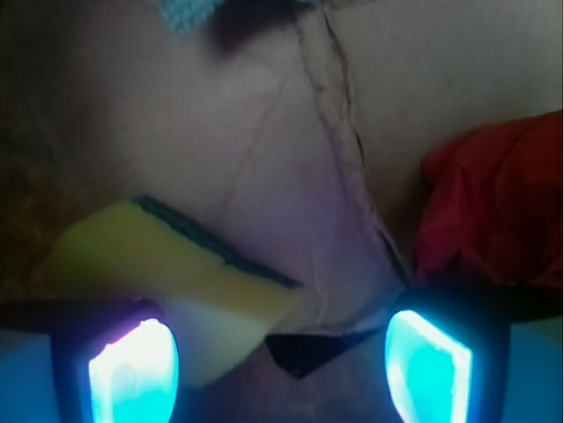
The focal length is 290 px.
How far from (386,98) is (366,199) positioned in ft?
0.093

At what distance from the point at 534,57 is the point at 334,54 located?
0.058 meters

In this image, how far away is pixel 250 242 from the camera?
9.2 centimetres

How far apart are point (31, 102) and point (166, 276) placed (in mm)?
67

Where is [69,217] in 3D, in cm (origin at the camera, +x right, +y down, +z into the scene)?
(-6.5, 0.1, 9.1)

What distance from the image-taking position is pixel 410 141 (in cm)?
8.1

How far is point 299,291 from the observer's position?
9.4cm

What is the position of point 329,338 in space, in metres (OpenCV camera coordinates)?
(0.021, 0.042, 0.098)

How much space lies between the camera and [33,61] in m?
0.078

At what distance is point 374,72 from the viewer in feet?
0.249

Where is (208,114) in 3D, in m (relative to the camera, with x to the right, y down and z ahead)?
(-0.017, -0.028, 0.081)

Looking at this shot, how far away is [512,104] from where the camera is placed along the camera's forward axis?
0.250ft

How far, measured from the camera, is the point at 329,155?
0.271 feet

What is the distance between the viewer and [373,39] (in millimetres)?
73

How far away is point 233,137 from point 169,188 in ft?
0.082

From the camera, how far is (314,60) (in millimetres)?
75

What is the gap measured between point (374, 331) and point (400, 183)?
5.0 cm

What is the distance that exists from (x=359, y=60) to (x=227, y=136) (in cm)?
4.1
